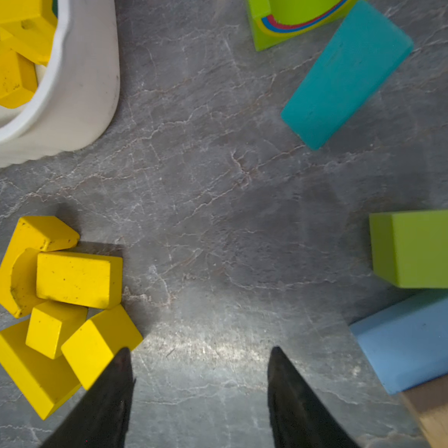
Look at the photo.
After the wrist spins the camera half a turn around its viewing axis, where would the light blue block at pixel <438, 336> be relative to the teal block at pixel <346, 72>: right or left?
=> left
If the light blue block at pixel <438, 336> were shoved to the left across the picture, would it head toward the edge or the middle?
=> the middle
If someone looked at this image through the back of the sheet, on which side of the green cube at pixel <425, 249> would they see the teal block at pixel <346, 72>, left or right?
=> right
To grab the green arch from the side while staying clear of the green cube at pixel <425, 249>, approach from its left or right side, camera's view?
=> left
